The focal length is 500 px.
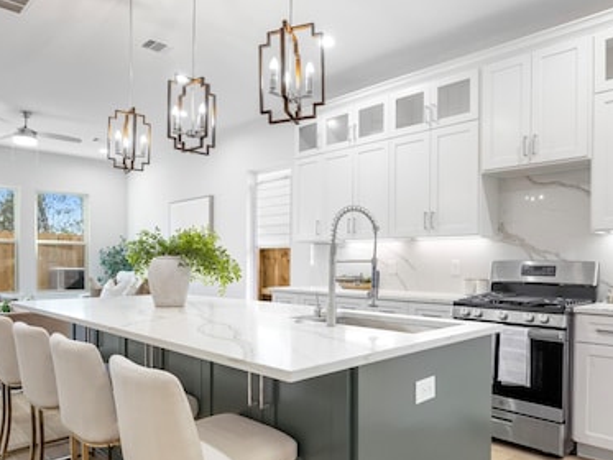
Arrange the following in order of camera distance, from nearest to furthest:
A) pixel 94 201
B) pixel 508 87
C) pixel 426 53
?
1. pixel 508 87
2. pixel 426 53
3. pixel 94 201

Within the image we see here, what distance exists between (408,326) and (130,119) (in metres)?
2.47

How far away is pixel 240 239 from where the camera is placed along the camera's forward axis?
6.60m

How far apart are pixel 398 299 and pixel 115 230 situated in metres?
6.61

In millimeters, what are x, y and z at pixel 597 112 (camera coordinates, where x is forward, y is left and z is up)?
(3234, -1866, 744)

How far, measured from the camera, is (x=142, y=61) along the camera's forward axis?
4664 mm

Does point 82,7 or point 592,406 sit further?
point 82,7

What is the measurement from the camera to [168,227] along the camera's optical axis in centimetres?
807

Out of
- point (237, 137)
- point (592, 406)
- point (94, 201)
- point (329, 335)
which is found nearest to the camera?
point (329, 335)

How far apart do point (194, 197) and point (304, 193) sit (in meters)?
2.80

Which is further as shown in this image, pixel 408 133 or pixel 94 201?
pixel 94 201

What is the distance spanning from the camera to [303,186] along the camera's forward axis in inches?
206

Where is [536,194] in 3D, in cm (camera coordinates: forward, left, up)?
(386, -178, 26)

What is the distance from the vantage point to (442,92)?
4.13 m

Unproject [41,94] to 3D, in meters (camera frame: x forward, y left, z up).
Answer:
(5.58, 2.83, 1.43)

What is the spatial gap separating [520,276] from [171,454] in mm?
3164

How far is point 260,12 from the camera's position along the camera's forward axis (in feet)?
12.3

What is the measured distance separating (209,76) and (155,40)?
0.83 meters

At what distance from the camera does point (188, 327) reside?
207cm

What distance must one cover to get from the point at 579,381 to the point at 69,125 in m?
6.56

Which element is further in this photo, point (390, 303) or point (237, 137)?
point (237, 137)

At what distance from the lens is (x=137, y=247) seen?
288 centimetres

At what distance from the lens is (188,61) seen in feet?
15.2
